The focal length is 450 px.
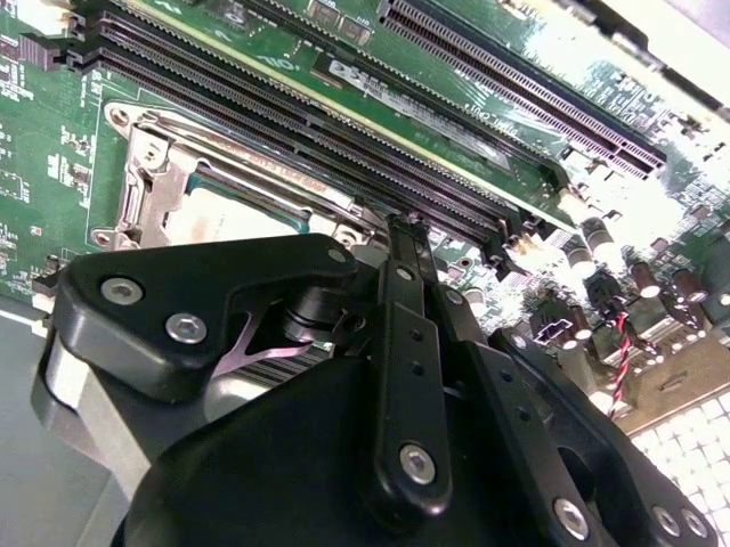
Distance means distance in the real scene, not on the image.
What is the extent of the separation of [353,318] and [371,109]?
0.050 metres

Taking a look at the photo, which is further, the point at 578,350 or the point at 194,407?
the point at 578,350

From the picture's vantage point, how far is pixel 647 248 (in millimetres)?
158

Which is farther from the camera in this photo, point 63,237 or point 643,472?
point 63,237

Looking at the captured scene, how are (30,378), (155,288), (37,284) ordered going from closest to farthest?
(155,288) < (37,284) < (30,378)

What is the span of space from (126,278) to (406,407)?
5.2 centimetres

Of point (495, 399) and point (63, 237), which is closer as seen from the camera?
point (495, 399)

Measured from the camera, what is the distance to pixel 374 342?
9.0 centimetres

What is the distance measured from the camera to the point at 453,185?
0.143 m

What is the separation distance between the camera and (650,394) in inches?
6.69

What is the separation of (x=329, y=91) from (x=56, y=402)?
8.0cm

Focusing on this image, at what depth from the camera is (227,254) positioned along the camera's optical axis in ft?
0.311

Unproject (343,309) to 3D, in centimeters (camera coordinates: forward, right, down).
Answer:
(11.0, -0.5, 0.9)

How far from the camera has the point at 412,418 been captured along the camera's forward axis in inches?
2.73

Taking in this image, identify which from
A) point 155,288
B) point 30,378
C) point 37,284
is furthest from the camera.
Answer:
point 30,378

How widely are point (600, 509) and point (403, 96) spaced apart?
0.337 feet

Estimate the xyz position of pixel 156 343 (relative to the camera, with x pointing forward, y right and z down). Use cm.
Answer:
(6.7, -3.1, 1.1)

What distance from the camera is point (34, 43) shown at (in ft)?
0.359

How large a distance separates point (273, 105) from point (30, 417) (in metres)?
0.162

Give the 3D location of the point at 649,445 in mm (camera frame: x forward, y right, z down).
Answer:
(164, 105, 64)

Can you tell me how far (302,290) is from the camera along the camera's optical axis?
105 millimetres

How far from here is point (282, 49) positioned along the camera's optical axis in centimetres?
10.3

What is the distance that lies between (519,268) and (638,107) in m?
0.056
